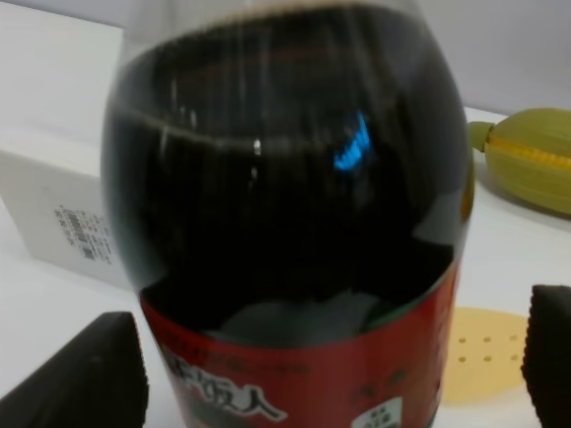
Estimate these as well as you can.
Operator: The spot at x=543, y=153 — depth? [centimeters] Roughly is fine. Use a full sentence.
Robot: The distance between the lens and the spot at x=543, y=153 is 31 centimeters.
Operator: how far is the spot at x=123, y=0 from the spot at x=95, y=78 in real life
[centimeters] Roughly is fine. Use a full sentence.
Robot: The actual distance between the spot at x=95, y=78 and the spot at x=123, y=0 is close to 7 centimeters.
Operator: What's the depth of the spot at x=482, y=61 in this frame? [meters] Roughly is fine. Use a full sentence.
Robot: Along the camera's viewing axis, the spot at x=482, y=61 is 0.38 meters out.
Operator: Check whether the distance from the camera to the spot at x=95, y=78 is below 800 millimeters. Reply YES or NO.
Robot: YES
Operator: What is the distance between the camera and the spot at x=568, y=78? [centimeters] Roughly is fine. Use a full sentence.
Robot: The estimated depth of the spot at x=568, y=78 from the camera is 36 centimeters.
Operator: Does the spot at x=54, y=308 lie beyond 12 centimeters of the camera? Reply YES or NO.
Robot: YES
